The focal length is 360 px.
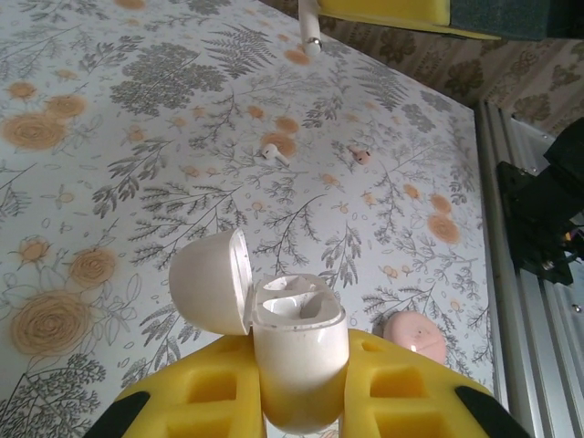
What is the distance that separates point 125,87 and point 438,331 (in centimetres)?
37.5

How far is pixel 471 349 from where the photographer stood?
0.300 m

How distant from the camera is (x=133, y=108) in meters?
0.349

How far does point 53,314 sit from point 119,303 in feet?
0.119

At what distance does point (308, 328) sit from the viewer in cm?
6.7

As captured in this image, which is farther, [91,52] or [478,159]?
[478,159]

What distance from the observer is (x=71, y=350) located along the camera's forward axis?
20.5 cm

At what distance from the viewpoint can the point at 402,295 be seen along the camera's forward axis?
31.2cm

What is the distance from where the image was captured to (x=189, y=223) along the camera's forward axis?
0.286 metres

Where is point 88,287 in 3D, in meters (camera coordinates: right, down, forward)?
(-0.135, 0.045, 0.230)

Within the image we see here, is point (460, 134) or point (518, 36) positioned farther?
point (460, 134)

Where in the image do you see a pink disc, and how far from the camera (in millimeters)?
[415,337], 263 millimeters

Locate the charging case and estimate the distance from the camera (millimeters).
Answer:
[300,366], 67 millimeters

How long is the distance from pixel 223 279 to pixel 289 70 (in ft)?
1.589

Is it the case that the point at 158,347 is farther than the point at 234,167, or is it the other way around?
the point at 234,167

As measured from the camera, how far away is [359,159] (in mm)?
412

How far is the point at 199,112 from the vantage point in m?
0.377

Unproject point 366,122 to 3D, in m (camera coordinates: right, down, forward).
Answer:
(0.096, -0.130, 0.478)

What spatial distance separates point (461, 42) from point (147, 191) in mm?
601
